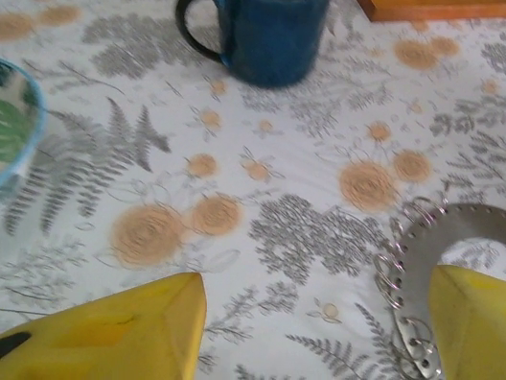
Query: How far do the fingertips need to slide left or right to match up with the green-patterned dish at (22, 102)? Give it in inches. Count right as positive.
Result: -6.8
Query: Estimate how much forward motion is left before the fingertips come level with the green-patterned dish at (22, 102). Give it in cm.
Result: 14.0
